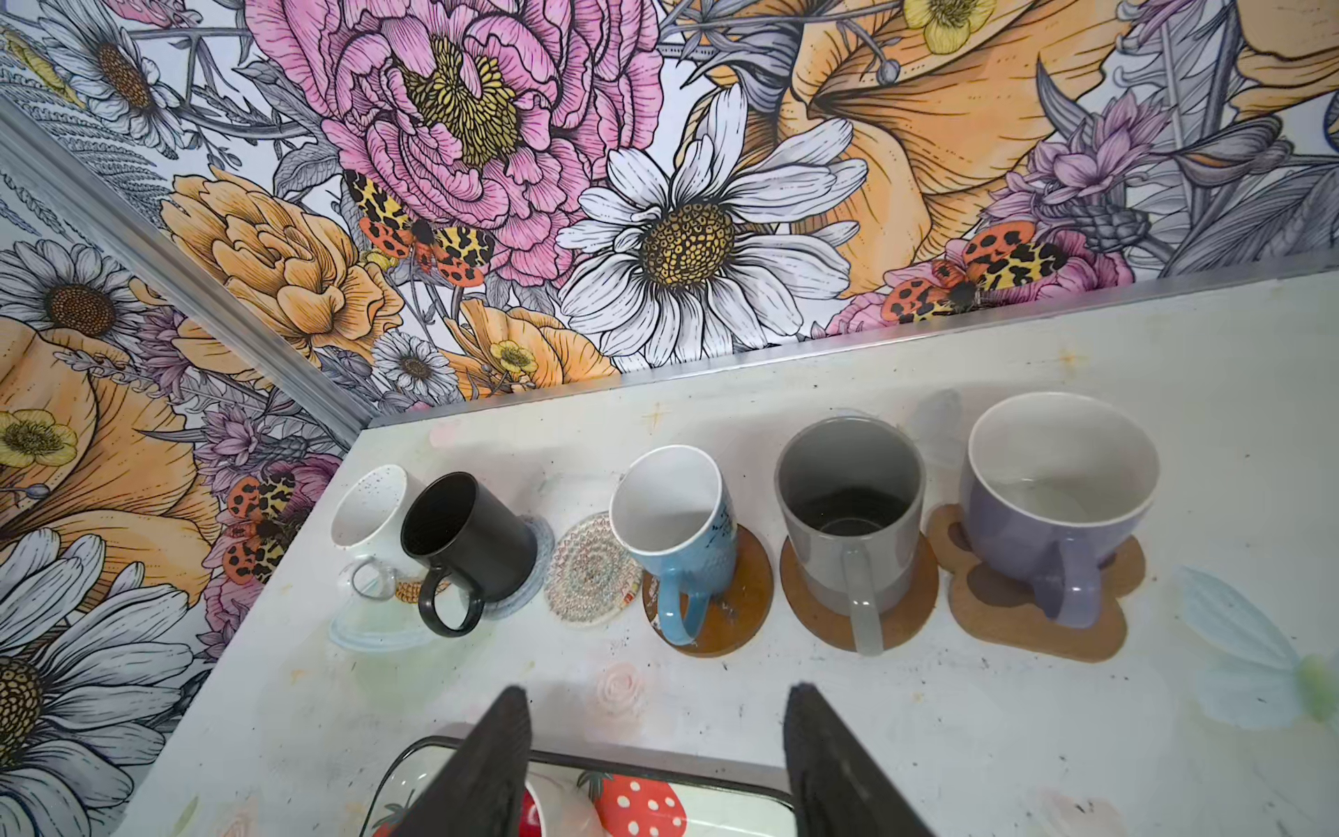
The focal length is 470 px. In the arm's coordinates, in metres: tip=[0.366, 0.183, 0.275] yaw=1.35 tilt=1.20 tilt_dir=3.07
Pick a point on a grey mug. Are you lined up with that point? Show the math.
Grey mug: pixel (848, 469)
Going straight down, the gripper lands at: (809, 815)
Gap right in the picture ~ 0.071 m
Gap up in the picture ~ 0.171 m
Picture right, in the arm's axes = (cos(yaw), sin(yaw)) = (cos(1.35), sin(1.35)) = (0.219, 0.976)
Picture up, in the arm's axes = (-sin(yaw), cos(yaw)) = (-0.976, 0.219)
Move = gap right * picture right + gap up * picture up = 0.071 * (0.219, 0.976) + 0.171 * (-0.976, 0.219) = (-0.151, 0.107) m
Goal = tip + move = (0.366, 0.183) + (-0.151, 0.107) = (0.215, 0.290) m
Length of the move = sqrt((-0.151)**2 + 0.107**2) = 0.185 m
Lined up (within 0.02 m)? 0.185 >= 0.02, so no
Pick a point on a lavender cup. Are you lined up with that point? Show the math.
Lavender cup: pixel (1053, 538)
Going straight down, the gripper lands at: (809, 815)
Gap right in the picture ~ 0.159 m
Gap up in the picture ~ 0.102 m
Picture right, in the arm's axes = (cos(yaw), sin(yaw)) = (cos(1.35), sin(1.35)) = (0.219, 0.976)
Picture up, in the arm's axes = (-sin(yaw), cos(yaw)) = (-0.976, 0.219)
Move = gap right * picture right + gap up * picture up = 0.159 * (0.219, 0.976) + 0.102 * (-0.976, 0.219) = (-0.065, 0.178) m
Goal = tip + move = (0.366, 0.183) + (-0.065, 0.178) = (0.301, 0.361) m
Length of the move = sqrt((-0.065)**2 + 0.178**2) = 0.189 m
Lined up (within 0.02 m)? 0.189 >= 0.02, so no
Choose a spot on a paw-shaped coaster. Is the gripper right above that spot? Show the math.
Paw-shaped coaster: pixel (992, 605)
Going straight down, the gripper lands at: (809, 815)
Gap right in the picture ~ 0.141 m
Gap up in the picture ~ 0.099 m
Picture right, in the arm's axes = (cos(yaw), sin(yaw)) = (cos(1.35), sin(1.35)) = (0.219, 0.976)
Picture up, in the arm's axes = (-sin(yaw), cos(yaw)) = (-0.976, 0.219)
Move = gap right * picture right + gap up * picture up = 0.141 * (0.219, 0.976) + 0.099 * (-0.976, 0.219) = (-0.066, 0.159) m
Goal = tip + move = (0.366, 0.183) + (-0.066, 0.159) = (0.300, 0.342) m
Length of the move = sqrt((-0.066)**2 + 0.159**2) = 0.172 m
Lined up (within 0.02 m)? 0.172 >= 0.02, so no
